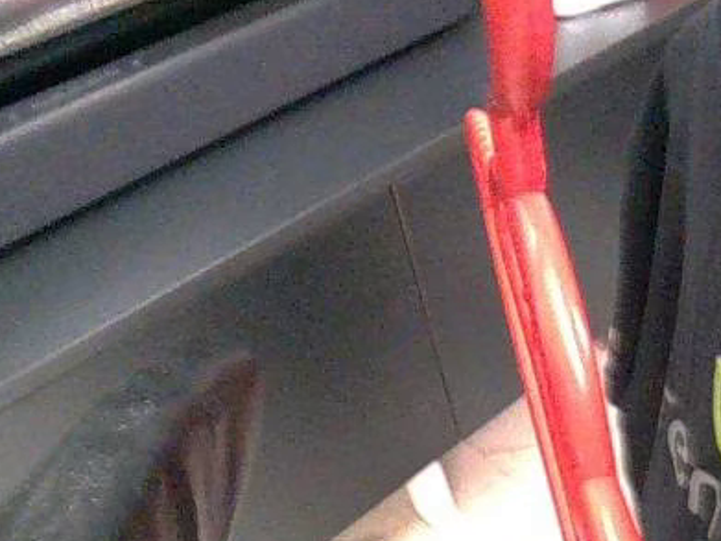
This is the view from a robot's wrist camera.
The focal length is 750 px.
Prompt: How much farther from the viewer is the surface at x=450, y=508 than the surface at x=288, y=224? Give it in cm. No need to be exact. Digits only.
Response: 39

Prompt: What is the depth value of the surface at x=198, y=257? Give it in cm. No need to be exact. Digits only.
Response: 52

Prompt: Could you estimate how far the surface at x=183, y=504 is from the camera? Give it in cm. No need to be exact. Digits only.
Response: 7

